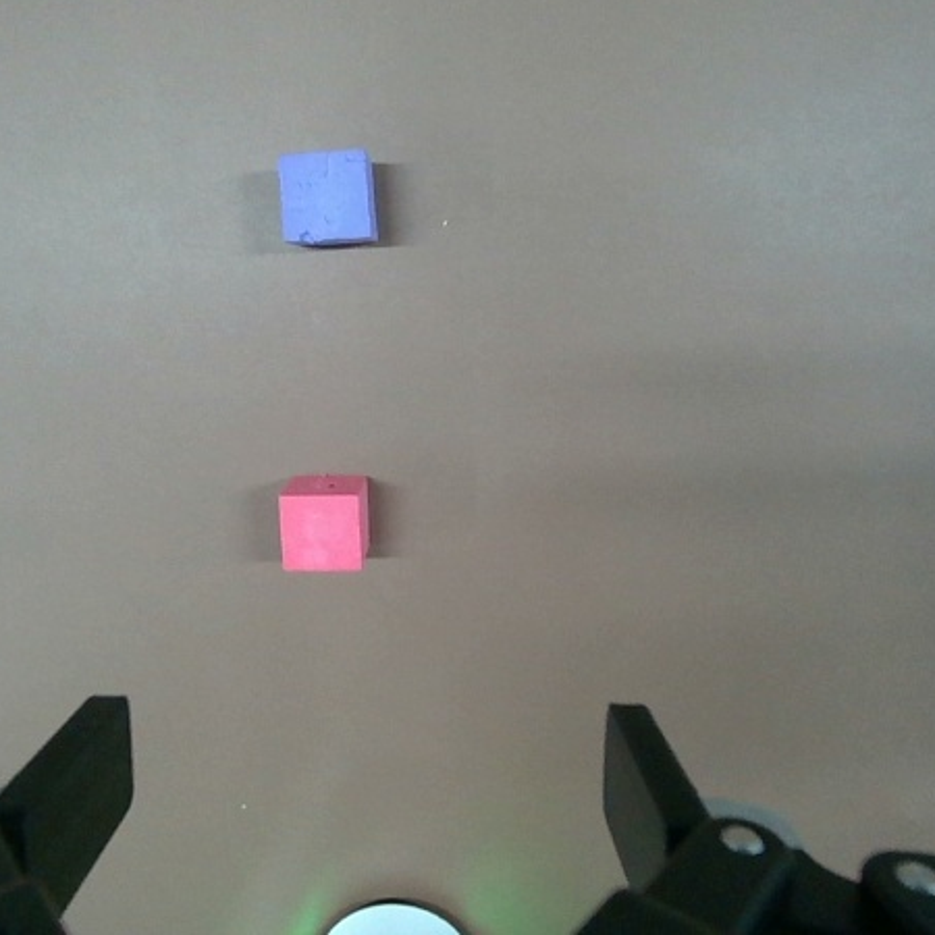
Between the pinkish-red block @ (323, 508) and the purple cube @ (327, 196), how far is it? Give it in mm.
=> 222
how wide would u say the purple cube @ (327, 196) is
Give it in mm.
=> 63
